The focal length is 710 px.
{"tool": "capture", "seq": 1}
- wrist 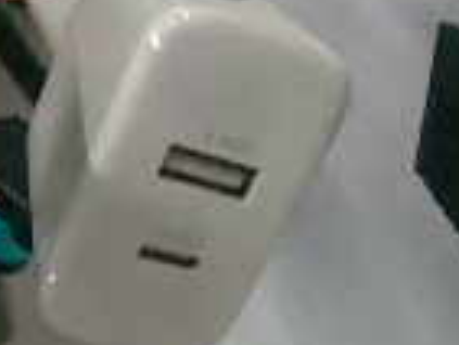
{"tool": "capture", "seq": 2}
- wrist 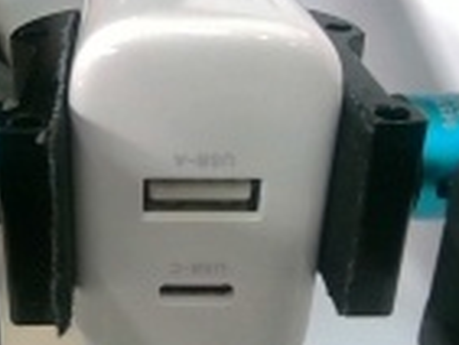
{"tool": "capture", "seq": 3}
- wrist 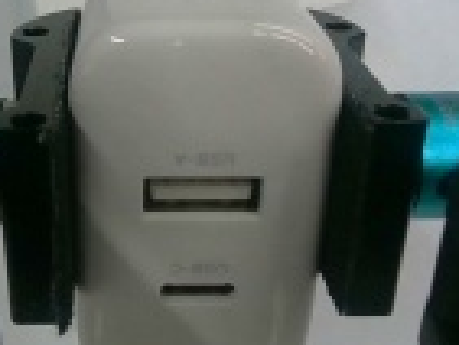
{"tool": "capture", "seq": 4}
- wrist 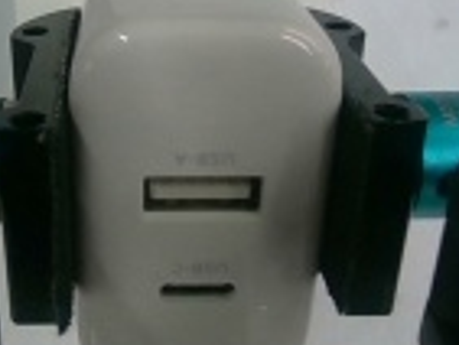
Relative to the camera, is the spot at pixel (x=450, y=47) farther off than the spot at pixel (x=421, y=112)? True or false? True
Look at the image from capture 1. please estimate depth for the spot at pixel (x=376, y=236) Approx. 213 mm
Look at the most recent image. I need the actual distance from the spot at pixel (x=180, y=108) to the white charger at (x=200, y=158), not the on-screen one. Approx. 7 mm
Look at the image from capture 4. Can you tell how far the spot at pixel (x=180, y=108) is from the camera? Approx. 87 mm
